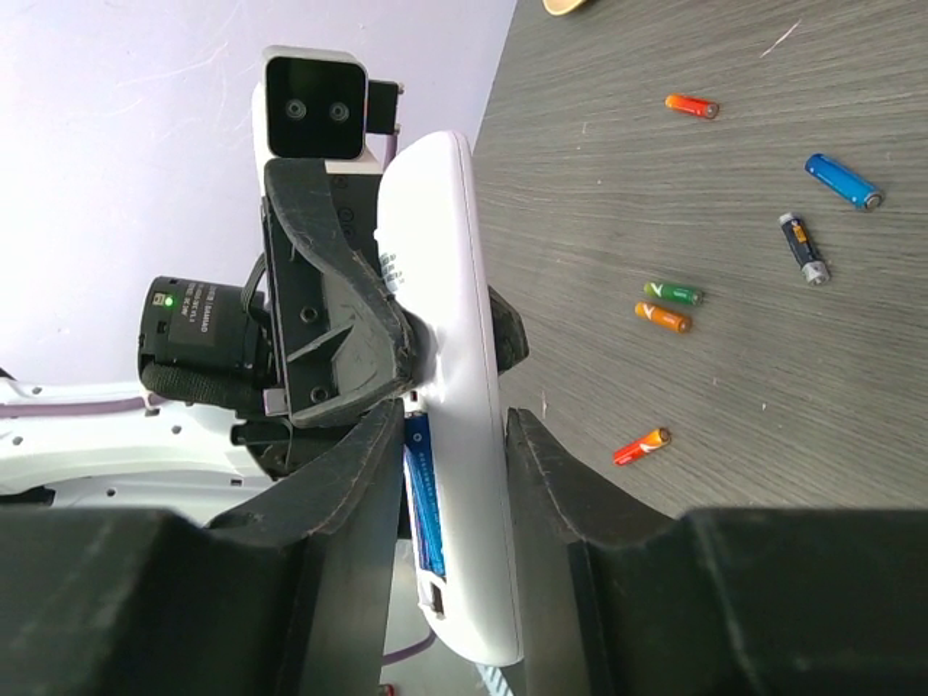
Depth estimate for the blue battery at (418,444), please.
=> ~0.149 meters.
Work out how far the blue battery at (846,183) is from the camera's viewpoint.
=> ~0.263 meters.
